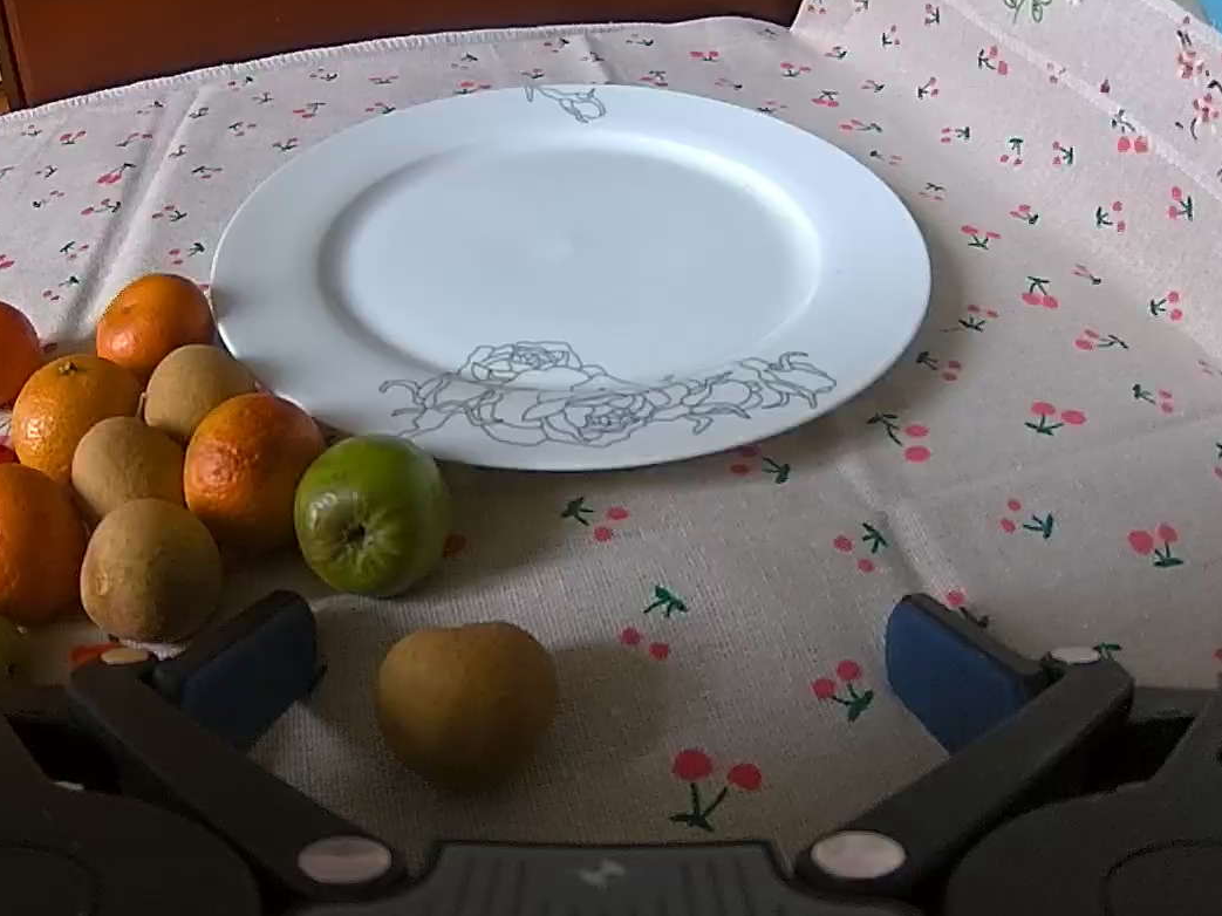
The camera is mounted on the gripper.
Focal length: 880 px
The green fruit at <374, 497> width, in cm? Round it. Number only.
3

Do you think the green fruit at <374, 497> or the cherry-print cloth is closer to the camera?
green fruit

I want to know how far the white plate is from the camera. Use cm. Round it. Number only.
24

